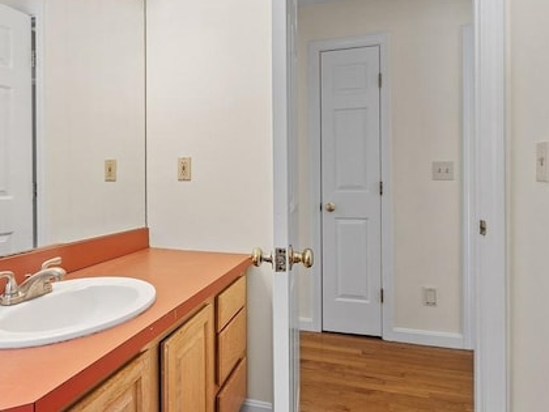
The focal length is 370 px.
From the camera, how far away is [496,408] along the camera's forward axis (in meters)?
1.50

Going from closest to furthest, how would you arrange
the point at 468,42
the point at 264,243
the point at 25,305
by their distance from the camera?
the point at 25,305 < the point at 264,243 < the point at 468,42

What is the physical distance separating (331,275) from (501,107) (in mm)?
1613

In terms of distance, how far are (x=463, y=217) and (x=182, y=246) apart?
1742mm

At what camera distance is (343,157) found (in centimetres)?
261

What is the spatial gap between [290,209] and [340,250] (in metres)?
1.69

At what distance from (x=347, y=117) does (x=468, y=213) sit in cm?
98

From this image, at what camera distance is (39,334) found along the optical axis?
2.49ft

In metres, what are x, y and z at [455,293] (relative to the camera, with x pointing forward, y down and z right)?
(2.48, 0.54, 1.14)

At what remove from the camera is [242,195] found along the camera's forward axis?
1.70m

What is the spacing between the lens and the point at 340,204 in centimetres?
264

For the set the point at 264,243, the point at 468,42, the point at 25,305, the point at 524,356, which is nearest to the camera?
the point at 25,305

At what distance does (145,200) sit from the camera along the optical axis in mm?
1804

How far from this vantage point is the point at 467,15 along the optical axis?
7.62 feet

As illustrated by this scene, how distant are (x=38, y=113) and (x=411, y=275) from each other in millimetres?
2304

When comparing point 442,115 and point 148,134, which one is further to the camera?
point 442,115

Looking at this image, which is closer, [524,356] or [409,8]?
[524,356]

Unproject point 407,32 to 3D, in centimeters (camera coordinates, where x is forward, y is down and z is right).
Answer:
(243, -116, 87)

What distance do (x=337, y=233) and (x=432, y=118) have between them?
978mm

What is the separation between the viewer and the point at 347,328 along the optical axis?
2.69m

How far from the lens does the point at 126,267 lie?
142cm

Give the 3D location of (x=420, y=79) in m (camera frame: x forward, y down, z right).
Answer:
(2.43, -0.84, 0.95)
